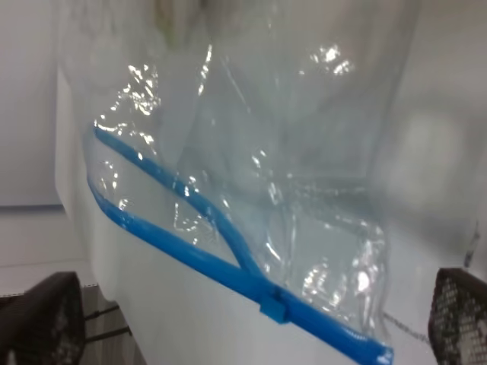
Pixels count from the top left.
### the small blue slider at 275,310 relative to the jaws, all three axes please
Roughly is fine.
Right: 1cm, then down: 3cm, then forward: 3cm

